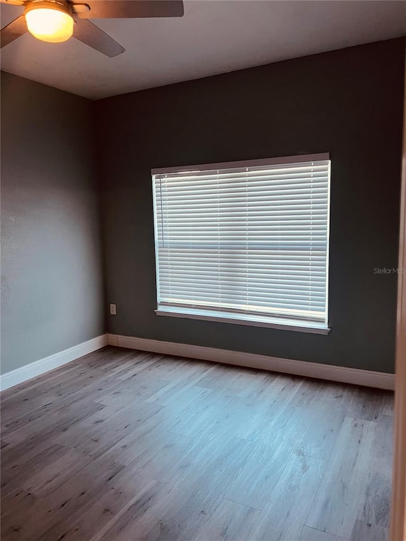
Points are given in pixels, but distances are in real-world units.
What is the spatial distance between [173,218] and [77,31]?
2.09 metres

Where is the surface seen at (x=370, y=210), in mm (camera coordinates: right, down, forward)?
(1318, -468, 3090)

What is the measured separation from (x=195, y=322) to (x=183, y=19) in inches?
102

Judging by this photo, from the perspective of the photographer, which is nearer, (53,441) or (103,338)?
(53,441)

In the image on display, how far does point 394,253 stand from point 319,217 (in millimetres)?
643

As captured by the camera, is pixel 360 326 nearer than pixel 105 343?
Yes

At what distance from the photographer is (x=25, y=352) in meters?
3.57

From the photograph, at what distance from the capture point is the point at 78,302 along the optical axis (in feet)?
13.7

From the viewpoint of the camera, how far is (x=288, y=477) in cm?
215

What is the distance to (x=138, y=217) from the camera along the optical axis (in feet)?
13.7

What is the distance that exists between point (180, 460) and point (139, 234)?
2478 mm

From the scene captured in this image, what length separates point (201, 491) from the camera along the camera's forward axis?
2.06m

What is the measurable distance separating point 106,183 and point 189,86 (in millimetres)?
1369

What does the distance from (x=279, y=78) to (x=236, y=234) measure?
1376mm

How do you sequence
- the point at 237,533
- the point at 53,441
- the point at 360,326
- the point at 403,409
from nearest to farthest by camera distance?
the point at 403,409 < the point at 237,533 < the point at 53,441 < the point at 360,326

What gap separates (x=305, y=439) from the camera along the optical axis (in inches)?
98.8

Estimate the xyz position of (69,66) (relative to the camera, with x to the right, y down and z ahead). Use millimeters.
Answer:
(-1119, -1711, 3295)

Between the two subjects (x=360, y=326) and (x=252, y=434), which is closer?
(x=252, y=434)

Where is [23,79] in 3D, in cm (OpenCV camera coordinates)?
(-159, -169, 348)

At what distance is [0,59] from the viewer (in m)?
3.10

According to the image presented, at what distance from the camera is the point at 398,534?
0.63 m

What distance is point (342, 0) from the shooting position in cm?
240

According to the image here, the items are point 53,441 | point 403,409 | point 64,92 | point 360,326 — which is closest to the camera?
point 403,409
